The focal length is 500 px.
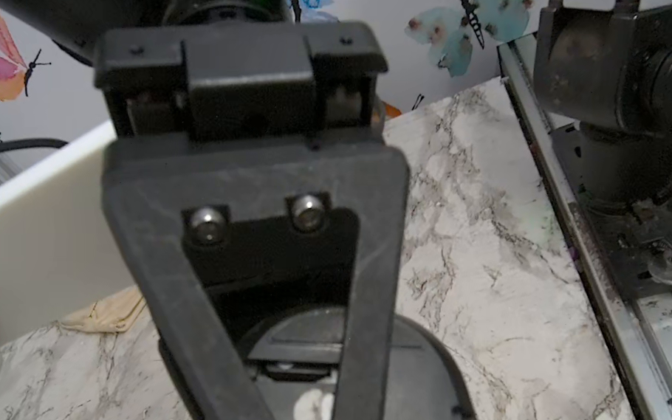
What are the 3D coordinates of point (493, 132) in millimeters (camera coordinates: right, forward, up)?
(167, 546, 72)

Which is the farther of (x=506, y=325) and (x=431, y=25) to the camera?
(x=431, y=25)

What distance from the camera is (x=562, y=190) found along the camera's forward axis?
441 millimetres

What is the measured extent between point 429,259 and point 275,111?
0.36 meters

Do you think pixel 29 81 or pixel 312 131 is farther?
pixel 29 81

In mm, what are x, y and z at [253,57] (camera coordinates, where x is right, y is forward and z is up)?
(-17, 108, 28)

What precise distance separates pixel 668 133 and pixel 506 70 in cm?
30.1

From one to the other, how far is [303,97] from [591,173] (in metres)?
0.34

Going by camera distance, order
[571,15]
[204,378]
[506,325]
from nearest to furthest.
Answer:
[204,378]
[571,15]
[506,325]

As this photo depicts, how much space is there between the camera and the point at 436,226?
0.47m

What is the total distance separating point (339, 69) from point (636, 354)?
0.978ft

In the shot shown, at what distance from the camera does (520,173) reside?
48.2cm

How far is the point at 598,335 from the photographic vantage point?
1.088 feet

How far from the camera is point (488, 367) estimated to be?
34.6cm

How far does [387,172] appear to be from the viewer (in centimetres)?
10.9

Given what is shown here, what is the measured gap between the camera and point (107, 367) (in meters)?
0.52

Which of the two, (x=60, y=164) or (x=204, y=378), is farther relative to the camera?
(x=60, y=164)

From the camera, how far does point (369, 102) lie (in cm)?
11.7

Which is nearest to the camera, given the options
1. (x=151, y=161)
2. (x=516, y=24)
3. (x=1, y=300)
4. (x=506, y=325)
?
(x=151, y=161)

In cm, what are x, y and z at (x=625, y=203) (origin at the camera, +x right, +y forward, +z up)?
(21.6, 37.6, 0.2)

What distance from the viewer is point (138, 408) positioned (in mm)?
455

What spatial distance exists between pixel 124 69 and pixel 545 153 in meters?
0.45

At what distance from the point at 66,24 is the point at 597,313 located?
1.164 ft
